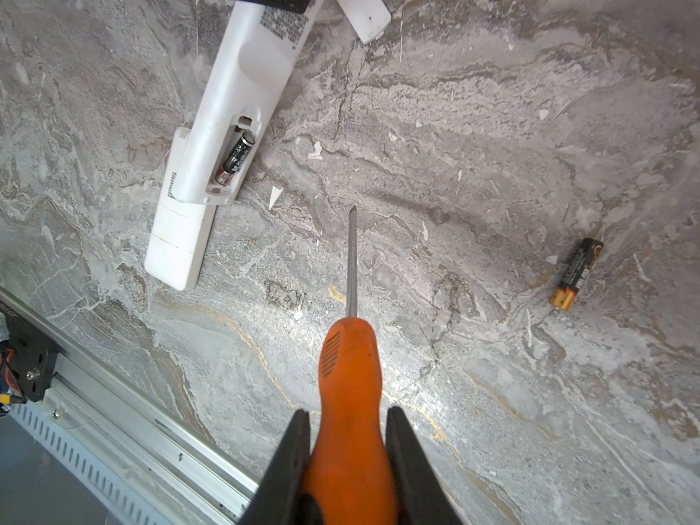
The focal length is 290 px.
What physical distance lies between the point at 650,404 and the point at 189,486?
0.37 m

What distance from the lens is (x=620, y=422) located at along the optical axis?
183 mm

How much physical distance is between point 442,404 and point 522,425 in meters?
0.05

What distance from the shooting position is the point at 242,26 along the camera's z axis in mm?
166

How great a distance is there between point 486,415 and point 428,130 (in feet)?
0.62

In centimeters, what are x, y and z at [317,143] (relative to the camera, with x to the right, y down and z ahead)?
(-2.7, -8.8, 23.0)

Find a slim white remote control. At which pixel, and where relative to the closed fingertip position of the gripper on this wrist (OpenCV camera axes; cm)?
(238,91), offset (-7.0, -15.5, 9.5)

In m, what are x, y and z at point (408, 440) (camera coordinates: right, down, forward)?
(0.015, 0.044, 0.077)

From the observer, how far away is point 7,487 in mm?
366

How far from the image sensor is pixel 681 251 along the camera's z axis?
0.562 feet

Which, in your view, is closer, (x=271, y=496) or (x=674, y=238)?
(x=271, y=496)

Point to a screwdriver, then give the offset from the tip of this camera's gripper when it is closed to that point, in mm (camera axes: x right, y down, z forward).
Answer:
(350, 363), offset (3, -19, -1)

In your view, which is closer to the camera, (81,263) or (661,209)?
(661,209)

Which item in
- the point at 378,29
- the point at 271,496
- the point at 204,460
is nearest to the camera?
the point at 271,496

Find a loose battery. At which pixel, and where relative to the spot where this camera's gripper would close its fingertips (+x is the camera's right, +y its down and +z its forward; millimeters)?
(576, 272), offset (138, -43, 82)

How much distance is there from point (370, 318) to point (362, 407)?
0.14 meters

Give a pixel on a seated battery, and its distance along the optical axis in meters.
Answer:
[236, 156], 0.223 meters

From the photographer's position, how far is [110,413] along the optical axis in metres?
0.31

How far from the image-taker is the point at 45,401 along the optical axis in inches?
13.26

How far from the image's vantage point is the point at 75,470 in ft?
1.07

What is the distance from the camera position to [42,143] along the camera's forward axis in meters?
0.33

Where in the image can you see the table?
(533, 114)
